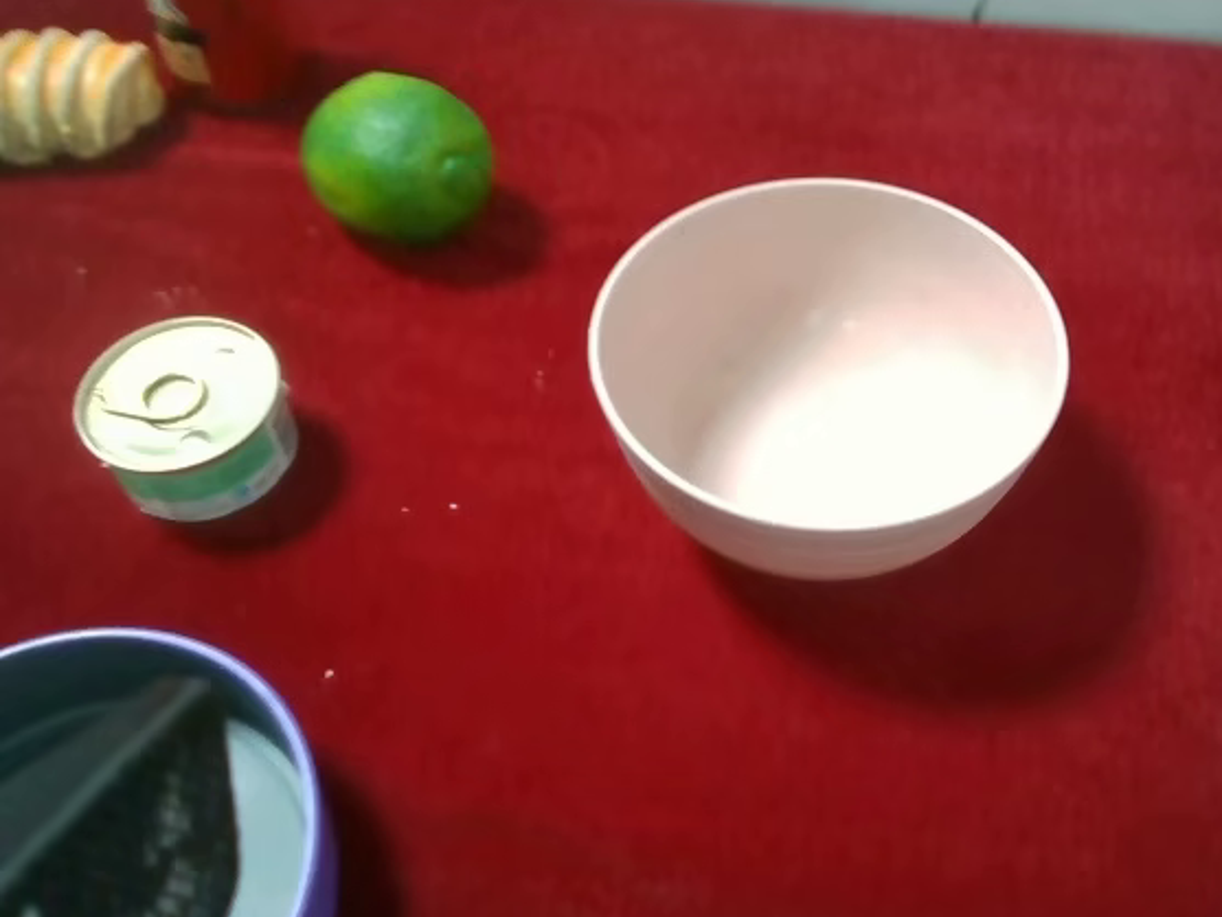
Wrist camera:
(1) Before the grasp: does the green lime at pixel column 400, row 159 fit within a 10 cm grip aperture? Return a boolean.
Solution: true
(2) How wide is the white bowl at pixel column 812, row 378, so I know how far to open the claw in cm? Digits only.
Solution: 14.4
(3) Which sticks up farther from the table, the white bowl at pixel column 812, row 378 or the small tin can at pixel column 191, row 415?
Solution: white bowl
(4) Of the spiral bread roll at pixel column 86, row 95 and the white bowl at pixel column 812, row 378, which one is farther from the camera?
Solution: spiral bread roll
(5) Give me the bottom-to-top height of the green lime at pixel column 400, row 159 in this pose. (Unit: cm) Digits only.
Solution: 6.2
